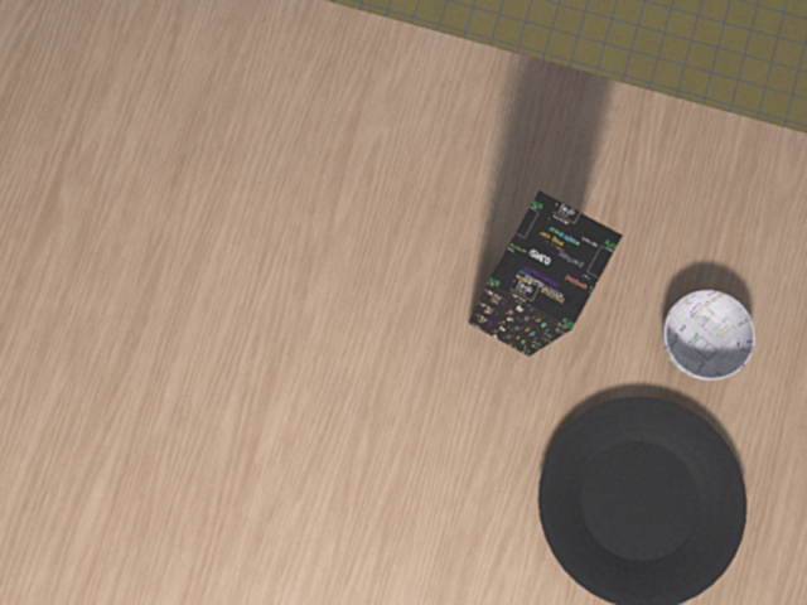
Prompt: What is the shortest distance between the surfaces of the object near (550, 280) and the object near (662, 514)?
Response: approx. 3.0 inches

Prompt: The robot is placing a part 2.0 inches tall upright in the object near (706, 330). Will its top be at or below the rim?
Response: no

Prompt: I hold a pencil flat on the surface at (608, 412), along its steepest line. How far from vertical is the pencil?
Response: approx. 78°

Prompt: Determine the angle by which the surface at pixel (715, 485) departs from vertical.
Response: approx. 75°

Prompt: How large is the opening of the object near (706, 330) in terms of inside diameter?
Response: approx. 3.3 inches

